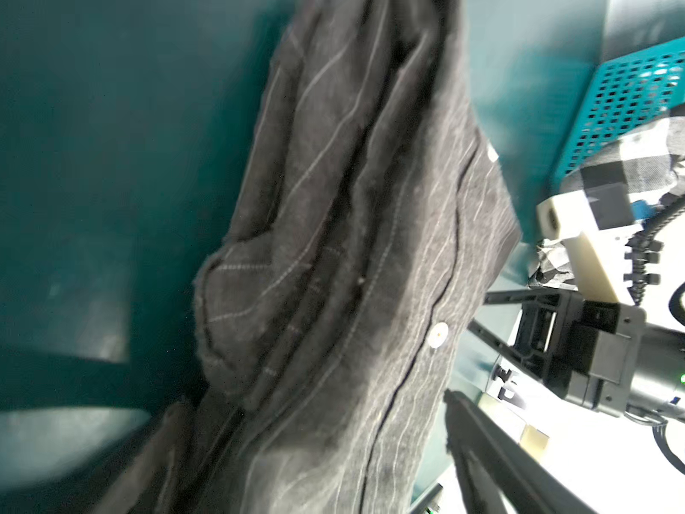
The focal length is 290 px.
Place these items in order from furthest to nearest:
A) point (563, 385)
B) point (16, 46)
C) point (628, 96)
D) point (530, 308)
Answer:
point (628, 96)
point (530, 308)
point (563, 385)
point (16, 46)

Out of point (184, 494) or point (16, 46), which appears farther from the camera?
point (184, 494)

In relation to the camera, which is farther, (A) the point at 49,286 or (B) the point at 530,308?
(B) the point at 530,308

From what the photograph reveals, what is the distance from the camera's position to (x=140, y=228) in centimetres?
6.3

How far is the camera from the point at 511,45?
0.189m

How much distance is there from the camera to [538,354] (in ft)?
0.777

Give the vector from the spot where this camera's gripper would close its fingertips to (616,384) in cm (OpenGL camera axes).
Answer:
(18.5, -2.8, -11.0)

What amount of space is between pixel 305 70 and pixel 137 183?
0.048 meters

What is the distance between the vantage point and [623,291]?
228 millimetres

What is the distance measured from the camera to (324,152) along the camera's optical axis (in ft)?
0.246

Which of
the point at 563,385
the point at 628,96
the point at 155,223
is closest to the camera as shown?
the point at 155,223

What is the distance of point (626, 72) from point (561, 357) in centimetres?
40.3

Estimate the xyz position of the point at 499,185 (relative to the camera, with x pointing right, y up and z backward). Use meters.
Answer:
(0.067, 0.029, -0.130)

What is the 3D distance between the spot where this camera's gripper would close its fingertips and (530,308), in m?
0.229

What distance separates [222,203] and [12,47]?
4.5 cm

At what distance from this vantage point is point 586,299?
24.0cm

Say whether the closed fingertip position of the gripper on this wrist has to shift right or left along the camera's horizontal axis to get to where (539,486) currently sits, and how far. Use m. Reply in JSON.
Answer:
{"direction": "right", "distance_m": 0.051}

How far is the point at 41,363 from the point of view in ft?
0.187

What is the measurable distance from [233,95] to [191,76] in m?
0.011

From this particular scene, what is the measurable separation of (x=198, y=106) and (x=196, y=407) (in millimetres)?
83

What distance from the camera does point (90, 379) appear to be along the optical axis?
65 mm

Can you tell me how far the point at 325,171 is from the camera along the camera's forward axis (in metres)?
0.076

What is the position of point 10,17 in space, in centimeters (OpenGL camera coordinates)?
(-5.3, 3.6, -4.0)

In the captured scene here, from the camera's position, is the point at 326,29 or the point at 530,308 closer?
the point at 326,29

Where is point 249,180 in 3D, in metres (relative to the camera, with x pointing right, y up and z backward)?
(-0.026, 0.020, -0.076)

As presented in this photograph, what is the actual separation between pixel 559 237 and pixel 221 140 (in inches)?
10.73

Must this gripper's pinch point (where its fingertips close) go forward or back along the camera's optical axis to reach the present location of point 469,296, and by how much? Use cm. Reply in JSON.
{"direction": "forward", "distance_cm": 4.3}
